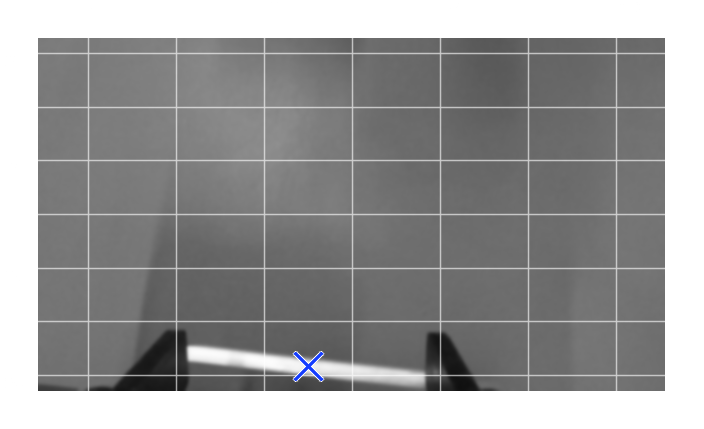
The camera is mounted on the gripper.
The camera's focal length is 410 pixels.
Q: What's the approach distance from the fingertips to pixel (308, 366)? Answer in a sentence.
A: Looking down the gripper's axis, the fingertips are behind pixel (308, 366) by 6 in.
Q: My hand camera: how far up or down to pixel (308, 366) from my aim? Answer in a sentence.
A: Aligning the fingers with pixel (308, 366), as seen in the wrist camera, takes a vertical move of 3 in down.
